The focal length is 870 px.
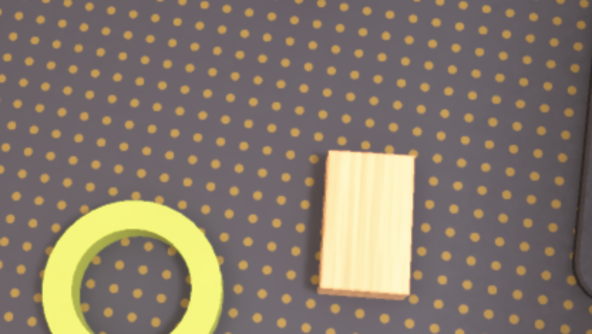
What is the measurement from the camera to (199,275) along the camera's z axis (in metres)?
0.536

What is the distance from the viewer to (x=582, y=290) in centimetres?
56.1

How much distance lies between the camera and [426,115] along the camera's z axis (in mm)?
594

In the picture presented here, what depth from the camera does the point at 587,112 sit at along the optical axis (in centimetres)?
59.3

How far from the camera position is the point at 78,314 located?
53.6cm

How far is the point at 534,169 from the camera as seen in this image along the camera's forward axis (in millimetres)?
585

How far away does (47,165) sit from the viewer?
57.8 cm

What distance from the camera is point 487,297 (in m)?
0.561

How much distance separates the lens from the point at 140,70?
0.598m
